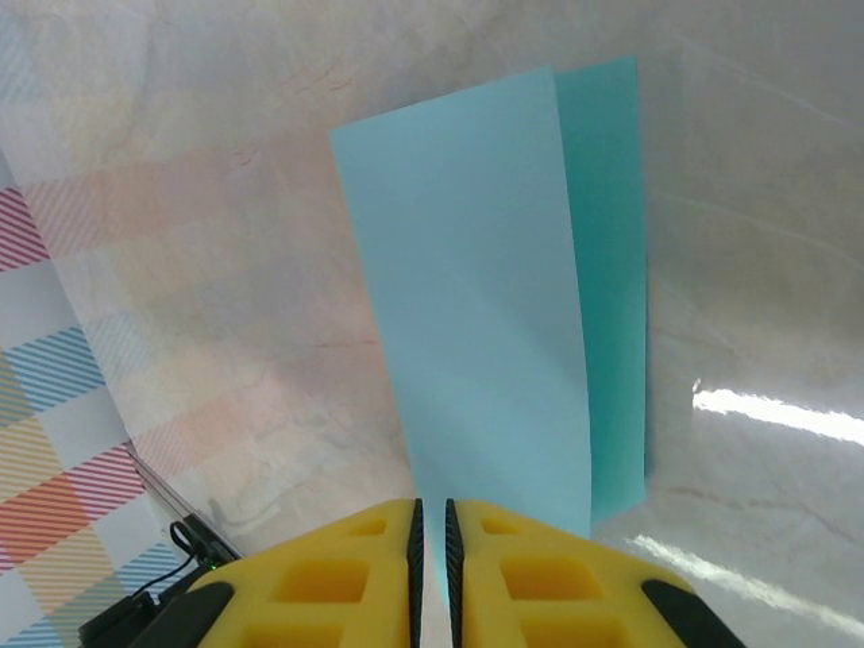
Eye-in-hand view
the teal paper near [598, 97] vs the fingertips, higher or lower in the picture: higher
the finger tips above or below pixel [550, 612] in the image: above
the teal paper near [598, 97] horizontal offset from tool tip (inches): 1.3 right
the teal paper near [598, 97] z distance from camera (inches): 4.2
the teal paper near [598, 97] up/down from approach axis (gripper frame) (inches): 2.6 up
